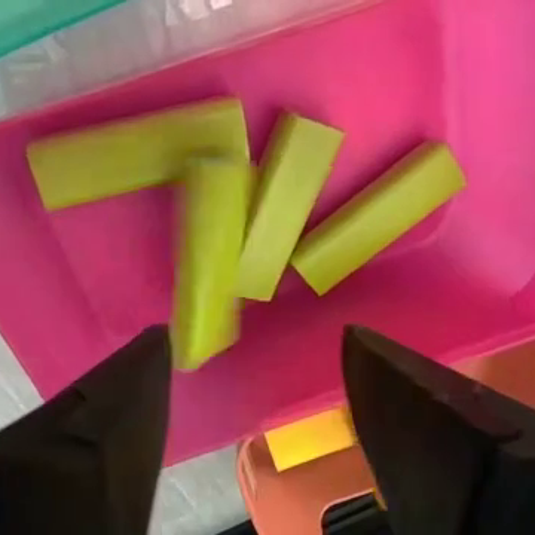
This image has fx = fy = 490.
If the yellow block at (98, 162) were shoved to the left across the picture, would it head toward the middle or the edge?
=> the edge
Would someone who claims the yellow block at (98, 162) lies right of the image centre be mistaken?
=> yes
